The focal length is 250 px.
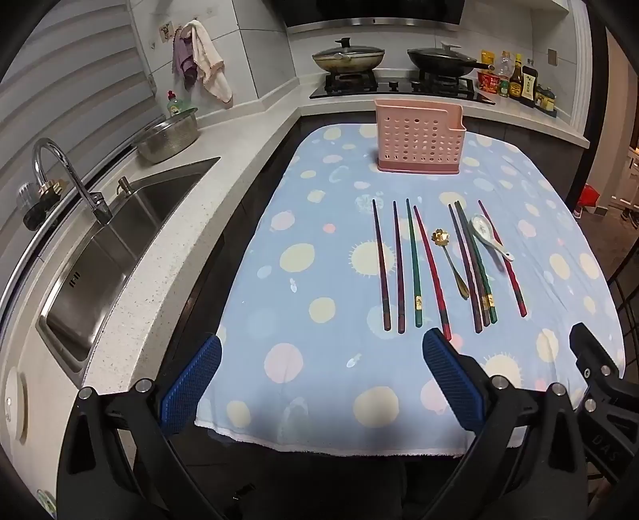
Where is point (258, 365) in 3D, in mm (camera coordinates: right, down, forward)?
(-70, 123, 261)

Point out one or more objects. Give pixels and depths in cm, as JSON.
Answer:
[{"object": "white ceramic spoon", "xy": [489, 236], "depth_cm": 32.2}, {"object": "metal bowl", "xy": [169, 136], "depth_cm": 61.4}, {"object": "gold flower spoon", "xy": [449, 256], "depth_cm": 31.9}, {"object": "pink perforated utensil holder", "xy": [419, 138], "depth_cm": 40.6}, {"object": "steel sink", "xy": [120, 239], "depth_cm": 55.4}]

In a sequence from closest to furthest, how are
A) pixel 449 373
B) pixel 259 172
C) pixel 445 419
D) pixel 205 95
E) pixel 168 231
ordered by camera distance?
1. pixel 449 373
2. pixel 445 419
3. pixel 168 231
4. pixel 259 172
5. pixel 205 95

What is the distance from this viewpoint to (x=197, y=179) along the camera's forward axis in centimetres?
47.7

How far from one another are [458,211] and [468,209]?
0.024 m

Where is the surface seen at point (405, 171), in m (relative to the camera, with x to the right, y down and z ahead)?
(0.179, -0.184, 0.467)

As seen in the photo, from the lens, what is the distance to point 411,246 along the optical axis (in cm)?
34.0

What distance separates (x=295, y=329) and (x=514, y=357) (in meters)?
0.273

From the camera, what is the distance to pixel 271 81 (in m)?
0.820

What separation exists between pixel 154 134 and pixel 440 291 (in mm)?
861

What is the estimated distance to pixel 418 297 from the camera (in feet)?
0.926

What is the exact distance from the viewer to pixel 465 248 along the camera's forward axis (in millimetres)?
320

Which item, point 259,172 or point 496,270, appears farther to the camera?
point 259,172

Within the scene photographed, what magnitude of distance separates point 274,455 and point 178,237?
33.5 centimetres

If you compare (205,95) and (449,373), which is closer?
(449,373)

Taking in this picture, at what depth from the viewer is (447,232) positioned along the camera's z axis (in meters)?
0.347

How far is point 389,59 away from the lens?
949 millimetres

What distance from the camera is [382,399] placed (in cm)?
21.6
